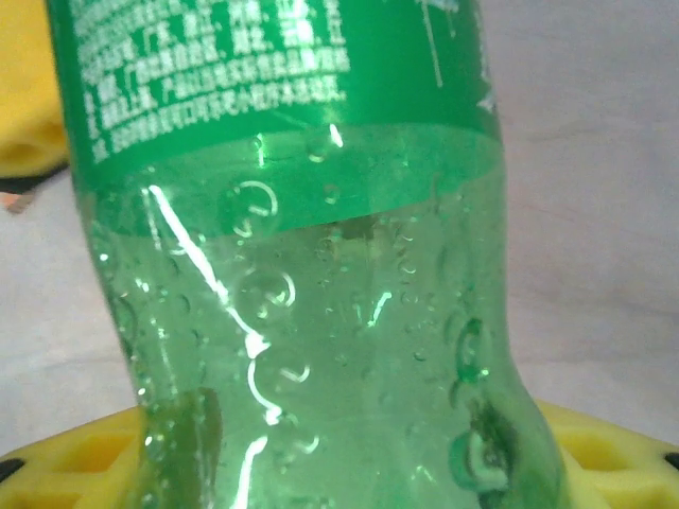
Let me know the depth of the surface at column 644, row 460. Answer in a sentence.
It's 62 mm away.
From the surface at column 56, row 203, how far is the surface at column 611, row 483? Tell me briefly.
488 mm
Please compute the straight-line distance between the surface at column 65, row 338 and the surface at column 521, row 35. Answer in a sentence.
The distance is about 437 mm.
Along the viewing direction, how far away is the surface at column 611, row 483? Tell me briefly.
Around 57 mm.
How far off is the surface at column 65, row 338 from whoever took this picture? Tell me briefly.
About 354 mm.
